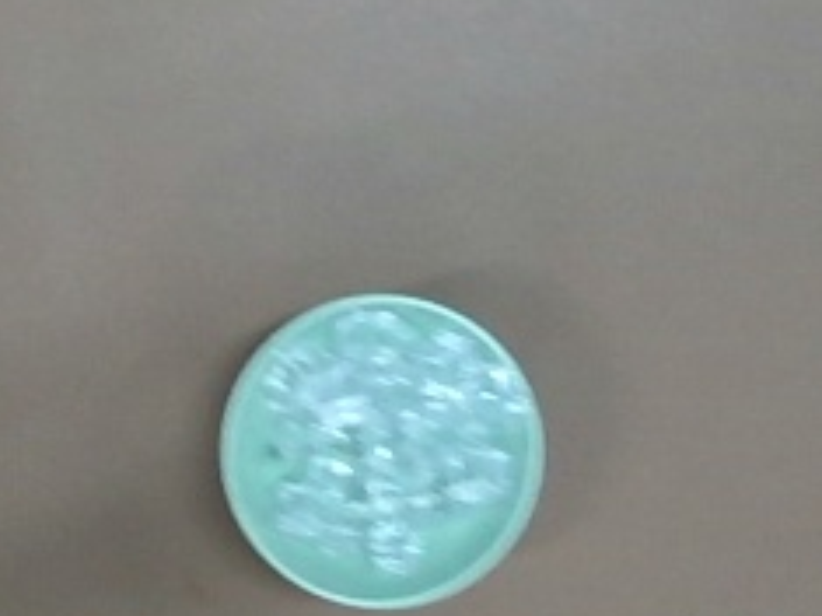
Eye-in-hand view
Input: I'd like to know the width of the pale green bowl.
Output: 14 cm
